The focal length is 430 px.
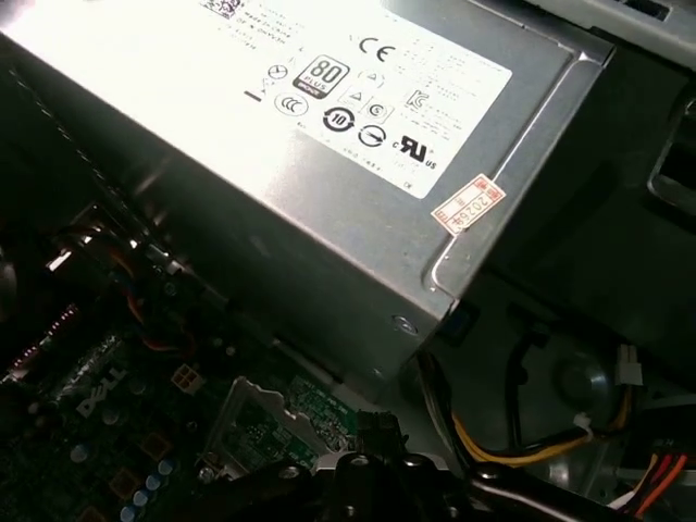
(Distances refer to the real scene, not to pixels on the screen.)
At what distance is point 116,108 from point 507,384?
20.6cm

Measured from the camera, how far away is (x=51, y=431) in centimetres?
19.4

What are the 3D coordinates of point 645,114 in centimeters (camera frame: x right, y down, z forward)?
(8.5, -4.3, 12.1)

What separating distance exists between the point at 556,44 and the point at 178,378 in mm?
193

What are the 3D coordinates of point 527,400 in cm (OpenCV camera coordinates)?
(9.2, 6.8, 21.8)

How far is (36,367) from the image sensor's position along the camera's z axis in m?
0.206

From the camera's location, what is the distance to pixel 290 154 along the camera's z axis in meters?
0.088

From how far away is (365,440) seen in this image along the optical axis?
12.9cm

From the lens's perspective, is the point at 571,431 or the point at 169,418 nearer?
the point at 571,431

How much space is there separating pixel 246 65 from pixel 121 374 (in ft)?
0.560

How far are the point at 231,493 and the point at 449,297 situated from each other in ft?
0.219

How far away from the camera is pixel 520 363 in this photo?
0.224 metres

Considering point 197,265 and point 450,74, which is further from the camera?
point 197,265

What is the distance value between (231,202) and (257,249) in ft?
0.069

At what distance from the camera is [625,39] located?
9.7 cm

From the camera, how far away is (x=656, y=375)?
0.216 metres

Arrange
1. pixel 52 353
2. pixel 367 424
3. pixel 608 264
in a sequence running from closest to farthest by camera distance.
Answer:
pixel 367 424 < pixel 608 264 < pixel 52 353

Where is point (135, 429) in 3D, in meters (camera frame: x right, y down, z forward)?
(-0.098, 0.075, 0.197)

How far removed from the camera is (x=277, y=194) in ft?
0.279

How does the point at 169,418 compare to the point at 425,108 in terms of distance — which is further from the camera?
the point at 169,418

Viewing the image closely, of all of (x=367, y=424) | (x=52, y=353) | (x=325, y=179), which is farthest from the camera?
(x=52, y=353)

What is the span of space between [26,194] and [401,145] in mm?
153

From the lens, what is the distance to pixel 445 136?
0.298 feet
